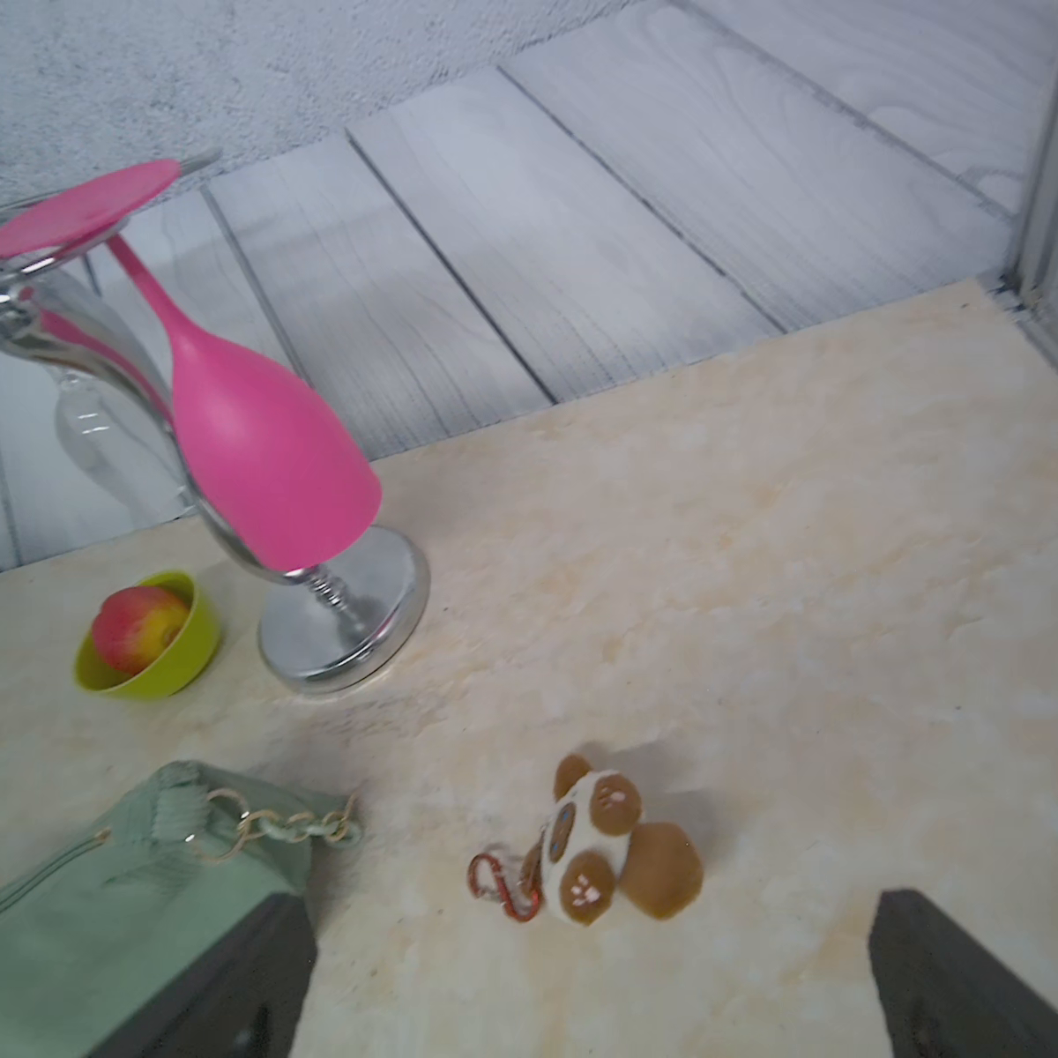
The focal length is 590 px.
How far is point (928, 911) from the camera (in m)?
0.087
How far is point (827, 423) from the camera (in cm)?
44.3
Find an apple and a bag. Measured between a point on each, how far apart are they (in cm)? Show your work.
Apple: pixel (137, 622), depth: about 46.2 cm
Bag: pixel (14, 975), depth: about 30.5 cm
Difference across the image: about 16.3 cm
Depth difference = 46.2 - 30.5 = 15.7 cm
Distance = sqrt(difference across the image^2 + depth difference^2) = sqrt(16.3^2 + 15.7^2) = 22.6 cm
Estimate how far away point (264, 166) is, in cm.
44.7
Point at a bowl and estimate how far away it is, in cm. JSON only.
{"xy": [173, 670], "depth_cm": 47.0}
